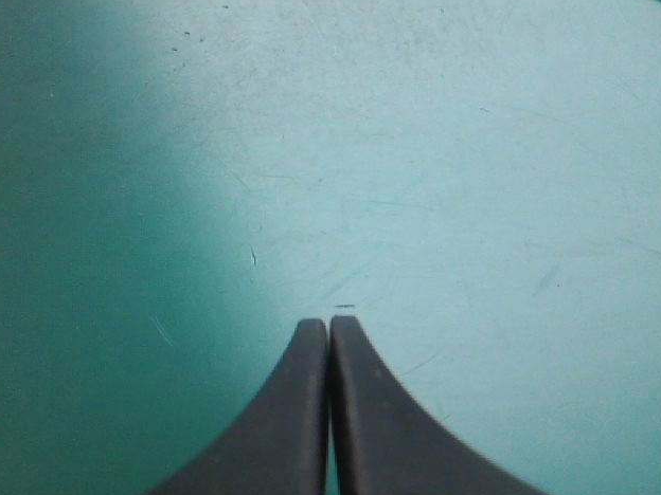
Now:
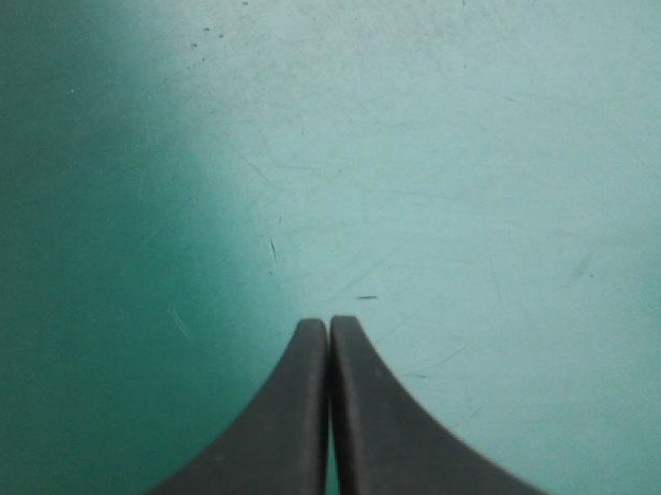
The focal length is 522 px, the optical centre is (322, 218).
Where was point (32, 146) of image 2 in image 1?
[12, 151]
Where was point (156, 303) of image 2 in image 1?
[138, 311]
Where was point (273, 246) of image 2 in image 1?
[254, 255]
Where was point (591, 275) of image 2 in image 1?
[557, 284]
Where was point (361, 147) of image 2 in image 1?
[340, 156]
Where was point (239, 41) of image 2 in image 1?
[220, 46]
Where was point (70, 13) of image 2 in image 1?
[48, 13]
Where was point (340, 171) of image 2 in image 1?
[319, 180]
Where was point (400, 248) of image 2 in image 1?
[377, 257]
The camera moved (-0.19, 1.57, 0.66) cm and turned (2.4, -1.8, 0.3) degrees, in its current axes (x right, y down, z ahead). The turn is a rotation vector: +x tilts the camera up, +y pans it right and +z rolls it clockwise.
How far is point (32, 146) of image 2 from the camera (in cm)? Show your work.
In image 1: (12, 151)
Lens distortion: small
With the camera's turn undone = (12, 151) rotated by (-2.4, 1.8, -0.3) degrees = (35, 176)
Parallax in y = 176 − 146 = 30 px
Pixels from centre = 176 − 218 = -42 px
Depth = (focal length × move down − pixels from centre × move ahead) / parallax = (522 × 1.57 − (-42) × 0.66) / 30 = (819.54 − (-27.72)) / 30 = 847.26 / 30 = 28.2 cm
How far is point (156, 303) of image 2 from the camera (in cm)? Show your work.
In image 1: (138, 311)
Lens distortion: small
With the camera's turn undone = (138, 311) rotated by (-2.4, 1.8, -0.3) degrees = (155, 334)
Parallax in y = 334 − 303 = 31 px
Pixels from centre = 334 − 218 = 116 px
Depth = (focal length × move down − pixels from centre × move ahead) / parallax = (522 × 1.57 − 116 × 0.66) / 31 = (819.54 − 76.56) / 31 = 742.98 / 31 = 24.0 cm
